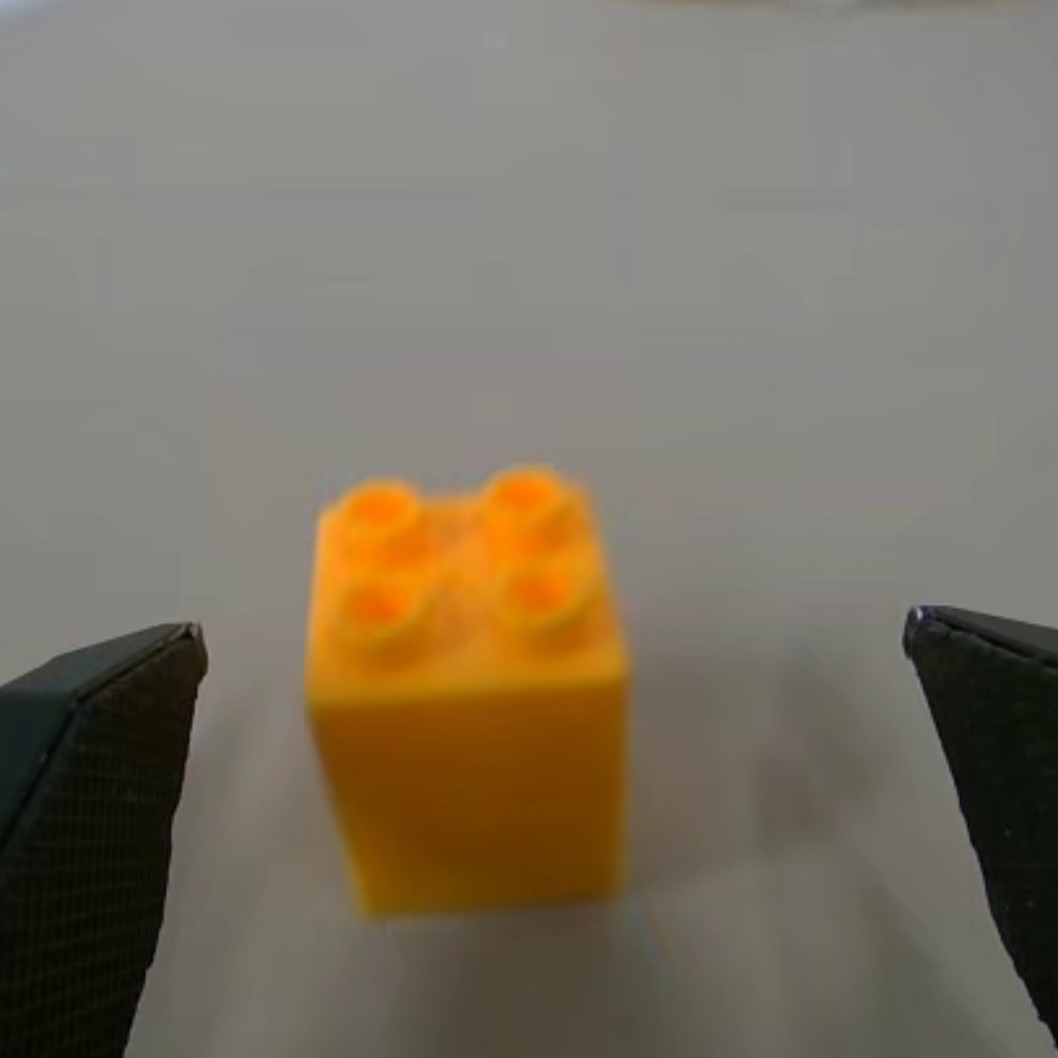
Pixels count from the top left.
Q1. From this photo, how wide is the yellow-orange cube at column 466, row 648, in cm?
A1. Approx. 3.0 centimetres

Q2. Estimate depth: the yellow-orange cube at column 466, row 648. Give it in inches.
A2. Approx. 4.0 inches

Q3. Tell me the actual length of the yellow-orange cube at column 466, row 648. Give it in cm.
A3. Approx. 4.7 centimetres

